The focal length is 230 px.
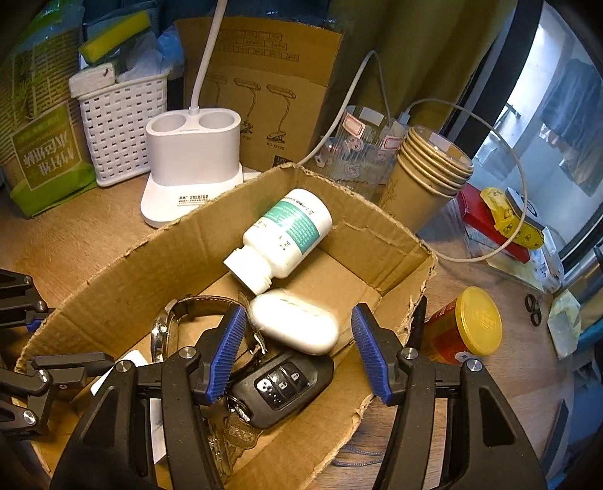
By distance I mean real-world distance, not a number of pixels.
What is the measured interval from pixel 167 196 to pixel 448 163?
0.815ft

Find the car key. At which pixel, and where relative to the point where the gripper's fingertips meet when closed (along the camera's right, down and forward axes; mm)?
[280, 388], offset (-11, 44, -14)

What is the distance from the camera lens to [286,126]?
210mm

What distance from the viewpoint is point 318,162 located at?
235 millimetres

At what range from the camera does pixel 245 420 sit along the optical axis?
0.10 metres

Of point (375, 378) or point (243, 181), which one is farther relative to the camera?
point (243, 181)

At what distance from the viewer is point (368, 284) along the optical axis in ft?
0.62

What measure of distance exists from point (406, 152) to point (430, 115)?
163 millimetres

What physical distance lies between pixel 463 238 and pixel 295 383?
0.30 metres

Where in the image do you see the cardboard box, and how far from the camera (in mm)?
(124,264), 94 mm

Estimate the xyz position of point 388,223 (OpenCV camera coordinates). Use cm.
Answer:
(6.3, -1.6, 15.2)

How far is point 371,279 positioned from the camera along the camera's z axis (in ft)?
0.61

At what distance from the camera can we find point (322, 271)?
0.625ft

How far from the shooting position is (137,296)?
10.9cm

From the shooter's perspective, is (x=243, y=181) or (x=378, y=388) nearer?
(x=378, y=388)

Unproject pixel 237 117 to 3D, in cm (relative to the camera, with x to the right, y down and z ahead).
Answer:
(-5.6, -11.9, 18.7)

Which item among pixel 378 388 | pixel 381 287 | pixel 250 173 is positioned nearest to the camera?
pixel 378 388

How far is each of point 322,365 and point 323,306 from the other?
0.05 m

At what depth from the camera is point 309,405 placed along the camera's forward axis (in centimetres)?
12.0
